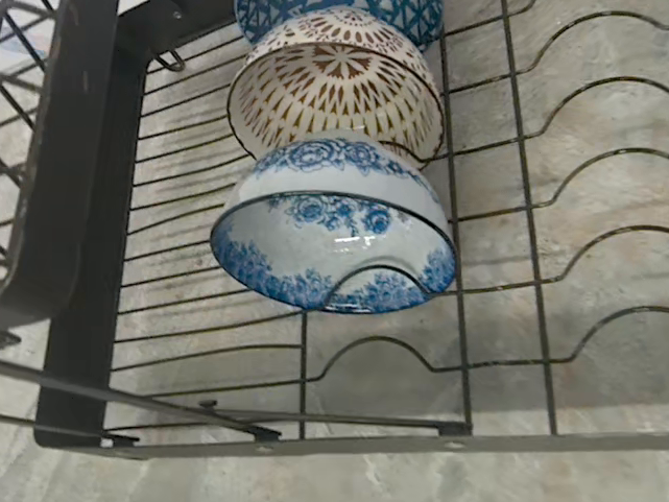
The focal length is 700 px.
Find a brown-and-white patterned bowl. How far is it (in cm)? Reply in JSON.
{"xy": [335, 72], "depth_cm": 39.5}
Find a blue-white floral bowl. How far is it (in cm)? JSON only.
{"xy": [328, 233], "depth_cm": 38.8}
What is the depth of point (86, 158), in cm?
18.2
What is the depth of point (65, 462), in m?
0.483
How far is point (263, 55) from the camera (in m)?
0.330
